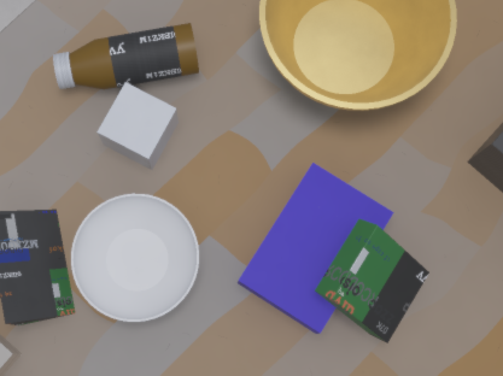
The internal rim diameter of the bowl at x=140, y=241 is 10 cm.
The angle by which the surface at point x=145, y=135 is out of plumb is 90 deg.
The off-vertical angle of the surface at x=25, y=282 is 42 deg.
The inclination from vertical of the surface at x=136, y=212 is 52 deg.
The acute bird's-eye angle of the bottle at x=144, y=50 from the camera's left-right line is 11 deg.
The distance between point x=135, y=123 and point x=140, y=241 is 10 cm.
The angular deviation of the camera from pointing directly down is 10 deg.
